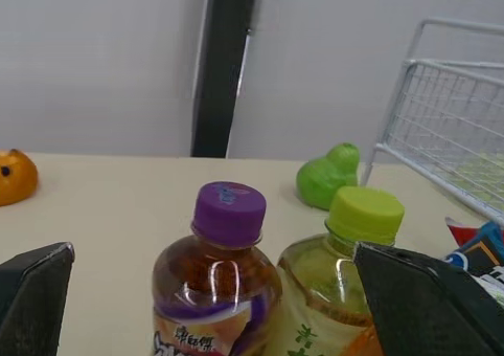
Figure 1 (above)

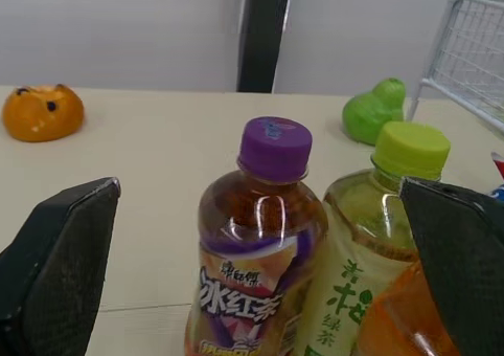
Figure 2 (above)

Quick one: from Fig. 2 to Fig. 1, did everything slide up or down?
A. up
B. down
B
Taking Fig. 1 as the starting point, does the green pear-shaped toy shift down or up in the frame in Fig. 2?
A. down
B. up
B
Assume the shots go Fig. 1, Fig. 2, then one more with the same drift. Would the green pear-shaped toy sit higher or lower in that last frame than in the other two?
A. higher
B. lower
A
